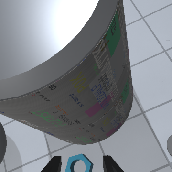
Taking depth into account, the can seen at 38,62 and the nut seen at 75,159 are 106 mm apart.
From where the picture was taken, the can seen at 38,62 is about 57 mm away.
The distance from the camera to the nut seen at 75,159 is 146 mm.
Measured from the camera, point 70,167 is 145 mm away.
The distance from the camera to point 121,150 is 149 mm.
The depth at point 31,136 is 168 mm.
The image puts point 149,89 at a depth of 160 mm.
